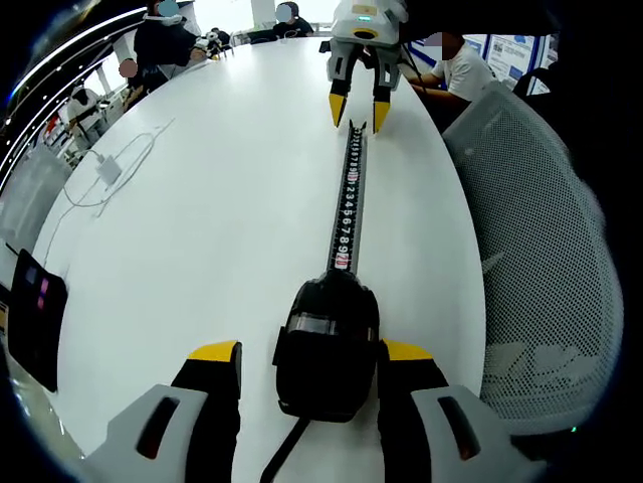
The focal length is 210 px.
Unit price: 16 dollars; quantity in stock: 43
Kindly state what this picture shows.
The picture shows two grippers with yellow-tipped fingers at opposite ends of an extended tape measure on a white table.
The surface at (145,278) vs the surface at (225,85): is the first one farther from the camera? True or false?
False.
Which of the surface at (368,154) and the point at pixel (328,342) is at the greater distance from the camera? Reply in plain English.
Of the surface at (368,154) and the point at pixel (328,342), the more remote from the camera is the surface at (368,154).
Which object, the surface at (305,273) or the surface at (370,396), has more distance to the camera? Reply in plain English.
Of the surface at (305,273) and the surface at (370,396), the one sitting further away is the surface at (305,273).
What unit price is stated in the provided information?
The stated unit price is 16 dollars.
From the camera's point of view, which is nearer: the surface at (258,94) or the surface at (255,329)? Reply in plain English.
Measured from the camera, the closer of the surface at (258,94) and the surface at (255,329) is the surface at (255,329).
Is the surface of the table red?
No, it is white.
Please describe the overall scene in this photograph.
A black tape measure lies on a white table with its blade extended towards a second gripper with yellow-tipped fingers. The yellow-tipped jaws of the near gripper are on either side of the tape measure's body. A white cable lies on the left of the table, a grey mesh surface is on the right, and several people are in the background.
